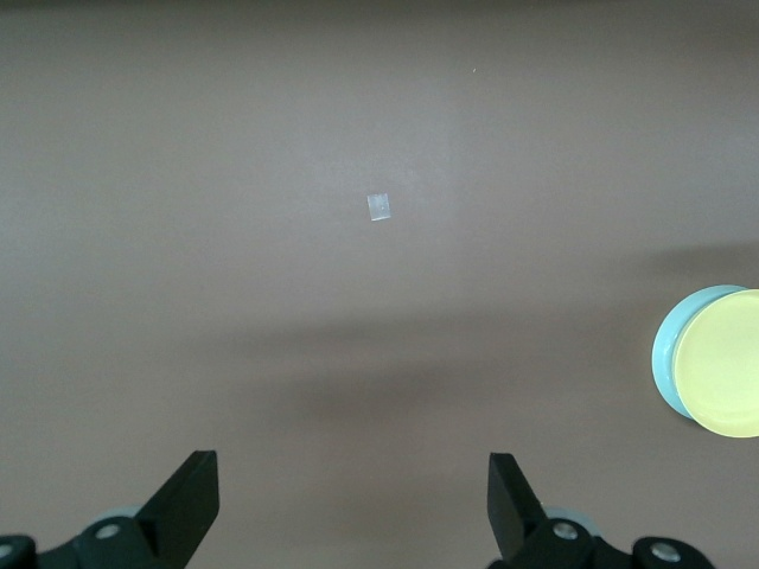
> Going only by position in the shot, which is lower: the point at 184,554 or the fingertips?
The point at 184,554
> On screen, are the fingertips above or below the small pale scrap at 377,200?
Below
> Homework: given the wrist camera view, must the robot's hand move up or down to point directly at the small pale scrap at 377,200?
Up
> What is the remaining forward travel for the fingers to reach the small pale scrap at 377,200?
400 millimetres
